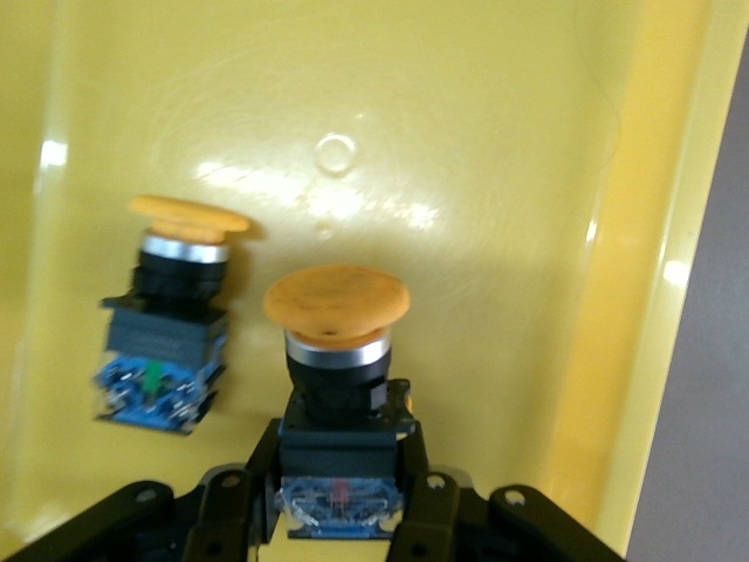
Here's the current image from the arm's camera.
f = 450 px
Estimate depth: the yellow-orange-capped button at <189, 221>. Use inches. 6.0 inches
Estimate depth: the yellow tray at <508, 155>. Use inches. 7.1 inches
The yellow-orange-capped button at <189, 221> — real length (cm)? 3.6 centimeters
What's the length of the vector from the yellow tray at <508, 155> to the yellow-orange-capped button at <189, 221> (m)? 0.123 meters
